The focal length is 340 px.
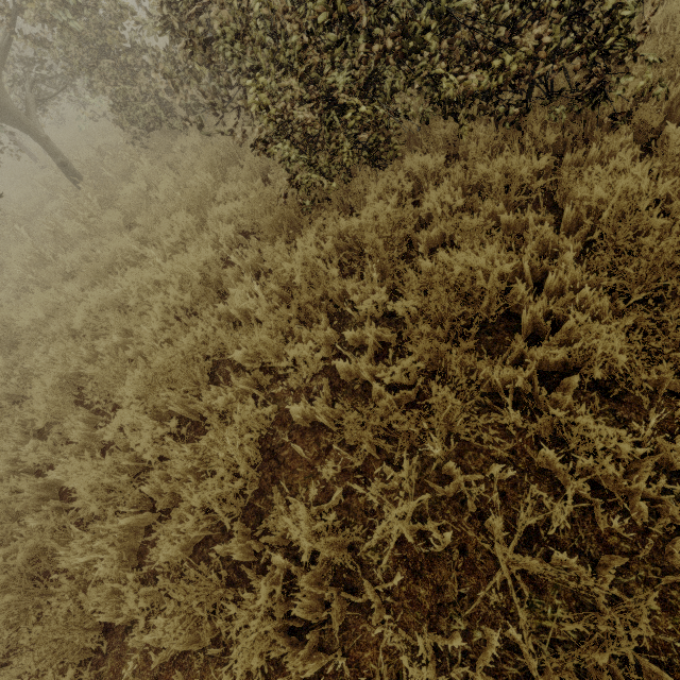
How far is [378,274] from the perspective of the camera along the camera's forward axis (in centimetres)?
353

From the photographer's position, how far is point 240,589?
265 centimetres

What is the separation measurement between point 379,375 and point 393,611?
1623 millimetres

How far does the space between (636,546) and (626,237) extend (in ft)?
8.30

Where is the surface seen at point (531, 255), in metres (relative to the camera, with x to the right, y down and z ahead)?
(1.82, -0.80, 3.22)

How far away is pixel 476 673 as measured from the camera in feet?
6.26

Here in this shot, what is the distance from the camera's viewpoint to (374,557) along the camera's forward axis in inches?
94.3

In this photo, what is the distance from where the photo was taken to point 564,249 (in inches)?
123

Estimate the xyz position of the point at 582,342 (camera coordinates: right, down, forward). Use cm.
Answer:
(169, 2, 237)

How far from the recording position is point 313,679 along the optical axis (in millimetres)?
2221

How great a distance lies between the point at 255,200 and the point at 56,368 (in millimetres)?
3366

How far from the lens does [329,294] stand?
3.62 m

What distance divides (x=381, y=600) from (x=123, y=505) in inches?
101

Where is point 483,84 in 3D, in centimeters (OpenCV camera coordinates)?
(114, -202, 269)

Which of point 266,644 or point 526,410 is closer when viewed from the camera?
point 266,644

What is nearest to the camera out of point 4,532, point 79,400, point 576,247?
point 576,247

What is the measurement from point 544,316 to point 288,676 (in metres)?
3.15

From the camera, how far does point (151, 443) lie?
3201 mm

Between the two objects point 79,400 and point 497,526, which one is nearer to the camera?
point 497,526

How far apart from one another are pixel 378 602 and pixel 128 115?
31.0ft

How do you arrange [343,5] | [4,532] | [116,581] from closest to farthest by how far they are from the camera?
1. [343,5]
2. [116,581]
3. [4,532]

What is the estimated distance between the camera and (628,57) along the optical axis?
4.32m

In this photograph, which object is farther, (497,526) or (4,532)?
(4,532)
